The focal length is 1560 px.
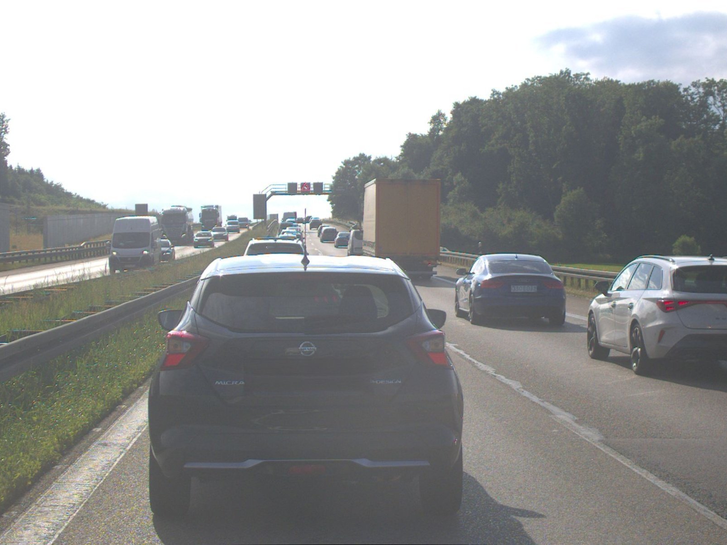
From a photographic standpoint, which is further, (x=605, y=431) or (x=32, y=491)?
(x=605, y=431)

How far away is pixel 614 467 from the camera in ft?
35.6

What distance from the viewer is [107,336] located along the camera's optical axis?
58.7 ft

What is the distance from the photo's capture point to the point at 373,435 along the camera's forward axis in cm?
815

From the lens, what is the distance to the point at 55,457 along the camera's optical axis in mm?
10581

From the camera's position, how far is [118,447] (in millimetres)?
11720

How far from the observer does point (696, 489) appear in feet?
32.3

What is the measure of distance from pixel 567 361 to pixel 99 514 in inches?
501

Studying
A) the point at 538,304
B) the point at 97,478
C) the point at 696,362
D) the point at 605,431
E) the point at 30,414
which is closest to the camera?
the point at 97,478

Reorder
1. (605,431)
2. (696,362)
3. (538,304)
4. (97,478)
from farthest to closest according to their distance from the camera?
1. (538,304)
2. (696,362)
3. (605,431)
4. (97,478)

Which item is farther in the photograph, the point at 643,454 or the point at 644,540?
the point at 643,454

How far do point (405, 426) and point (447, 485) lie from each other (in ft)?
1.56

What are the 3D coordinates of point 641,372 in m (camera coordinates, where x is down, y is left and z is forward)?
(1.22, -3.43, 19.21)

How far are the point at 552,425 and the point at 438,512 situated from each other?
205 inches

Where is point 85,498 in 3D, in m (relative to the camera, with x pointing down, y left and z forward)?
(1.35, 1.67, 9.35)

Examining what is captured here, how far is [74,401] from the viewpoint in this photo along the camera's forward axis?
13.0 metres

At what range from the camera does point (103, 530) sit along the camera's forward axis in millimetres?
8318

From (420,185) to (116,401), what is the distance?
4724 cm

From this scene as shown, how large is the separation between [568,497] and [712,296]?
867 cm

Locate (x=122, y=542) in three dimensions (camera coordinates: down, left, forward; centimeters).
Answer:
(139, 125, 807)

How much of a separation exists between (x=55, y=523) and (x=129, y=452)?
9.48 feet

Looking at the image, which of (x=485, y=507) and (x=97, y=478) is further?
(x=97, y=478)

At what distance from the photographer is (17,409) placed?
36.4ft
